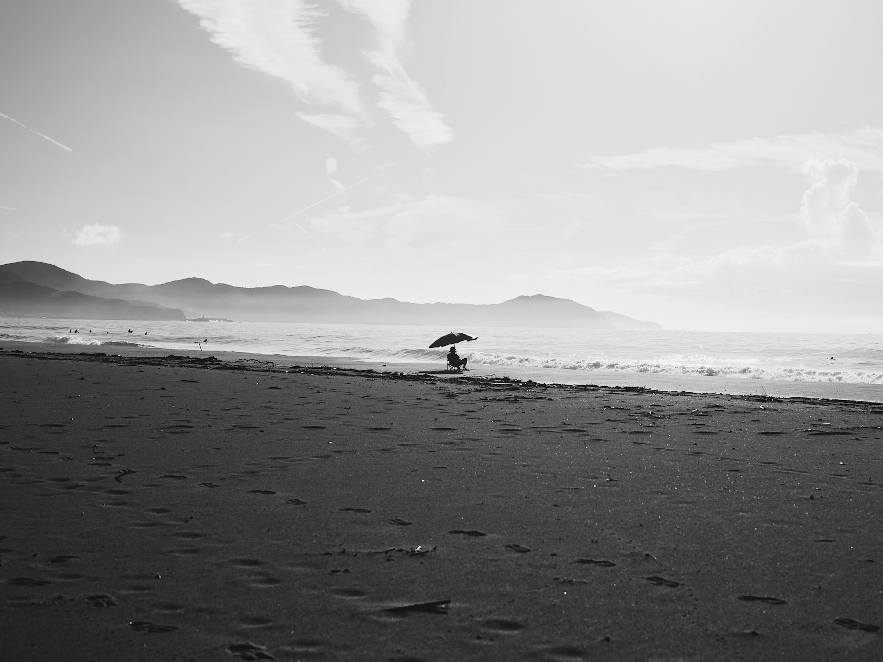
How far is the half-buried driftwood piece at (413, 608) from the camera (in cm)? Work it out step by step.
Edge pixels: (383, 611), (450, 603)
True size ≈ 39.1 cm
Size in pixels = √((450 − 383)² + (611 − 603)²) = 67 px
Focal length ≈ 630 px
Depth = focal length × true size / size in pixels = 630 × 39.1 / 67 = 367.7 cm
